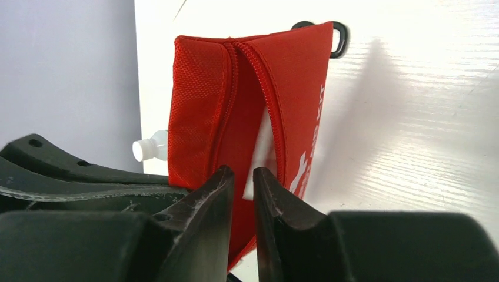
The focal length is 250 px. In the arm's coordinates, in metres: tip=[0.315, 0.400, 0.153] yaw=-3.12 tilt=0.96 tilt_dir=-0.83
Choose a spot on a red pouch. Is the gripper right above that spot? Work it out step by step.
Red pouch: at (241, 76)
Going straight down, the gripper lands at: (243, 170)
Offset right in the picture ~ 0.012 m
Offset up in the picture ~ 0.053 m
Picture right, in the arm's axes = (cos(yaw), sin(yaw)) = (cos(-3.12), sin(-3.12)) = (-1.000, -0.022)
Picture up, in the arm's axes = (-sin(yaw), cos(yaw)) = (0.022, -1.000)
Move = offset right * picture right + offset up * picture up = 0.012 * (-1.000, -0.022) + 0.053 * (0.022, -1.000) = (-0.011, -0.053) m
Goal = tip + move = (0.315, 0.400) + (-0.011, -0.053) = (0.304, 0.347) m
Distance to move = sqrt((-0.011)**2 + (-0.053)**2) = 0.054 m
Lined up (within 0.02 m)? 0.054 >= 0.02, so no
